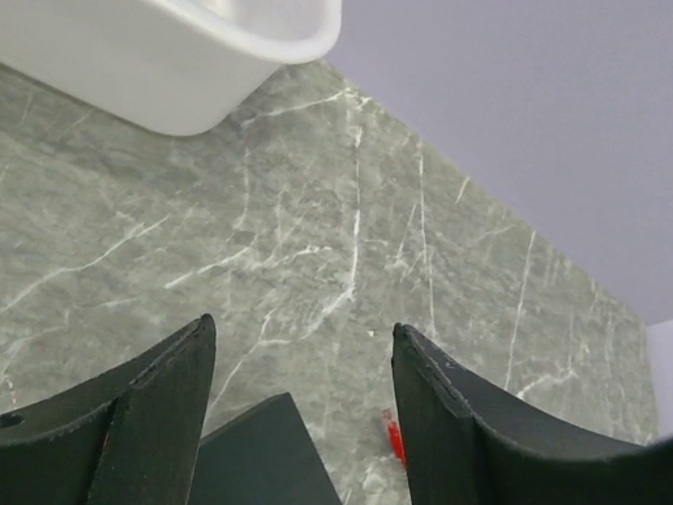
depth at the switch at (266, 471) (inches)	13.2
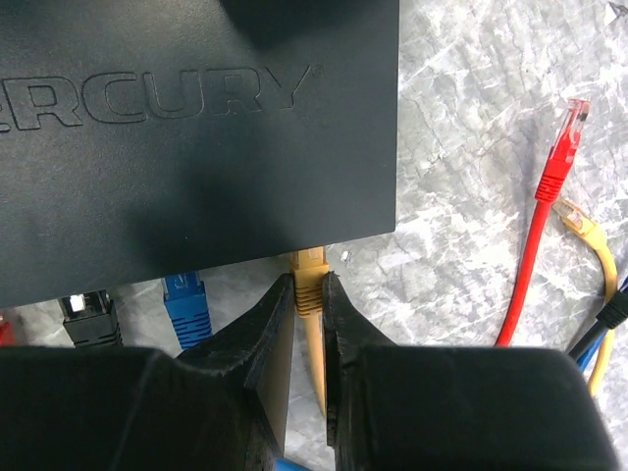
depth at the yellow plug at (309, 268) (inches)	5.7
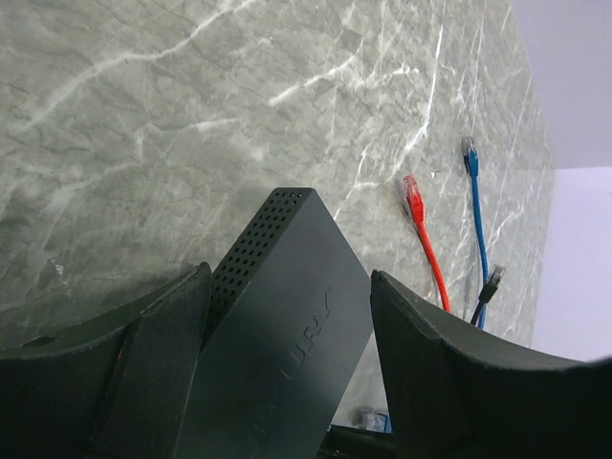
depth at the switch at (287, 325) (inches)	6.3
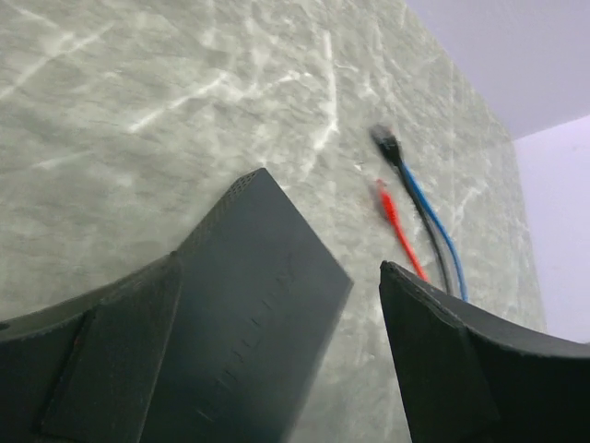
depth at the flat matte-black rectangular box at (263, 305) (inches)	7.7
